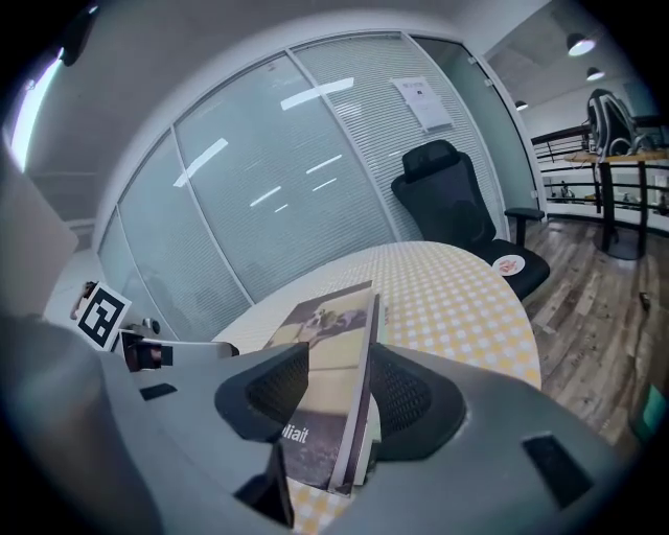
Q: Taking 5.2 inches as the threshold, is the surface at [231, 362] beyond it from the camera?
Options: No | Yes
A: No
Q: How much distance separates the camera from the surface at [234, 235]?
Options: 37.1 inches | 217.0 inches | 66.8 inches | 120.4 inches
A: 37.1 inches
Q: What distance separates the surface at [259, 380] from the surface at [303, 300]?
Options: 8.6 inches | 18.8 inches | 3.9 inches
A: 18.8 inches
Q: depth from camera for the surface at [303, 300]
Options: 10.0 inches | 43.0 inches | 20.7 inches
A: 20.7 inches
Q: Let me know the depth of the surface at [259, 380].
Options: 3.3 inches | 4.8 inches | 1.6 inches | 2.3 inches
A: 2.3 inches
